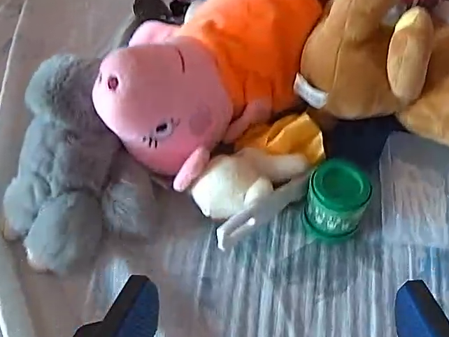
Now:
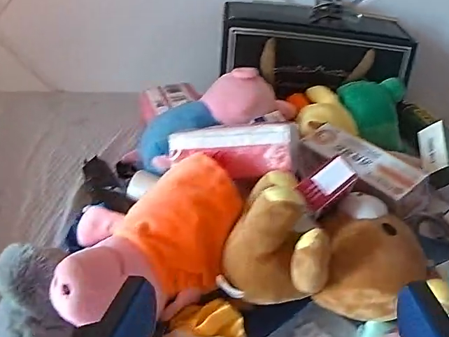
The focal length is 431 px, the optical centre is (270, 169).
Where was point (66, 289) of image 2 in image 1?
[113, 83]
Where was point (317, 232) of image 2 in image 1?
[418, 11]
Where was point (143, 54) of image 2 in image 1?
out of view
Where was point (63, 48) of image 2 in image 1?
out of view
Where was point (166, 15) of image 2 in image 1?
out of view
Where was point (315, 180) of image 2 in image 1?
out of view
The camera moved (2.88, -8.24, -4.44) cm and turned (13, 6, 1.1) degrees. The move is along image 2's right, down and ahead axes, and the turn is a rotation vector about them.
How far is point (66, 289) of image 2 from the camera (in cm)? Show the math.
In image 1: (113, 83)
Lens distortion: too large to triangulate
Depth ≈ 28.0 cm
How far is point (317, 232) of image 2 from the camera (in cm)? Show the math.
In image 1: (418, 11)
Lens distortion: too large to triangulate
Depth ≈ 30.3 cm
